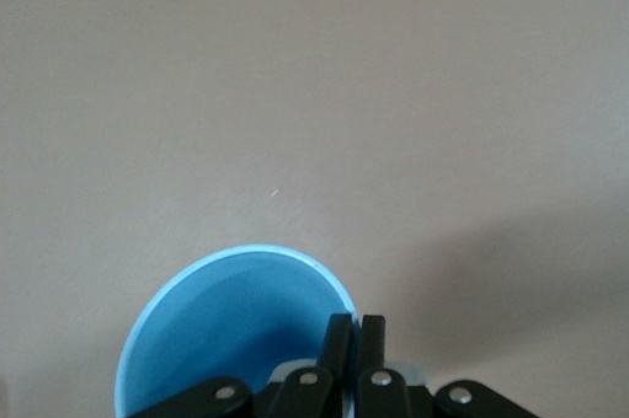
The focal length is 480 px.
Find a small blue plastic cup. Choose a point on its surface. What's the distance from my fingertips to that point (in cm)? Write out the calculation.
Where the fingertips would meet: pixel (356, 362), depth ≈ 16.4 cm
Small blue plastic cup: pixel (250, 309), depth ≈ 18.2 cm
Forward = object depth − fingertip depth = 18.2 − 16.4 = 1.8 cm
Right of the fingertips ≈ -4.2 cm
Down from the fingertips ≈ -1.4 cm
Distance = √(forward² + right² + down²) = √(1.8² + (-4.2)² + (-1.4)²) = 4.8 cm
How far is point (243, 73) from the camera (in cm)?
39.6
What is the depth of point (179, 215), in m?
0.39
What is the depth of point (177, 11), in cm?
40.8
